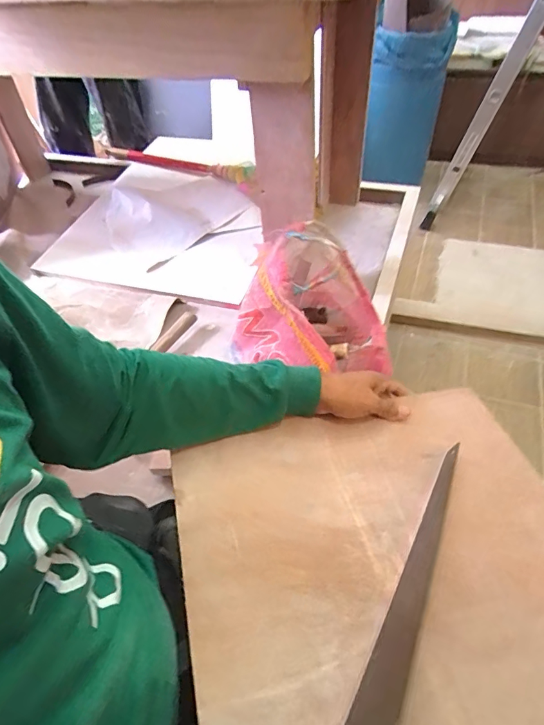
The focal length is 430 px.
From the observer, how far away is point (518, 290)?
1605 mm

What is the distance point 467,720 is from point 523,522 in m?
0.223

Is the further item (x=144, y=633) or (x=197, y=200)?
(x=197, y=200)

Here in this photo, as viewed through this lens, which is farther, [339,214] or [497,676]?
[339,214]

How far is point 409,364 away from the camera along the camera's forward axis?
1358 mm

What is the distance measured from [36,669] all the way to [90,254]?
1.132m

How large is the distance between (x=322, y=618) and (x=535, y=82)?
2540mm

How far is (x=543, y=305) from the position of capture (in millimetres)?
1472

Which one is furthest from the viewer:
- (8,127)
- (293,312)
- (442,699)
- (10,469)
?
(8,127)

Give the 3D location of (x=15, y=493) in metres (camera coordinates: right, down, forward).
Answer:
(-0.146, 0.075, 0.240)

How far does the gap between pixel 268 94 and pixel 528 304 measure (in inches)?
47.58

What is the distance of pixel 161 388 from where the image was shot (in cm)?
48.4

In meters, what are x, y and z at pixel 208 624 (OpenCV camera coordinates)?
(-0.060, 0.249, 0.395)

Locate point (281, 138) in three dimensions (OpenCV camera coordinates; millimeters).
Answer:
(15, -364, 737)

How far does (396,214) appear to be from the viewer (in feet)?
4.077

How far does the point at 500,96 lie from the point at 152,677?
2.043m

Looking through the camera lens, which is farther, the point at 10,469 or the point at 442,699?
the point at 442,699

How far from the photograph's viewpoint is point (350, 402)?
564 mm

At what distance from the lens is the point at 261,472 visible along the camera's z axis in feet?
1.724

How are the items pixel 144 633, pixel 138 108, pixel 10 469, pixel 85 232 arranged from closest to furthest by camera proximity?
pixel 10 469 → pixel 144 633 → pixel 85 232 → pixel 138 108

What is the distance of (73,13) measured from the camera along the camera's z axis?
0.686m

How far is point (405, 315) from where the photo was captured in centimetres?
152.6

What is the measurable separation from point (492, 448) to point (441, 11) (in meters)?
1.708
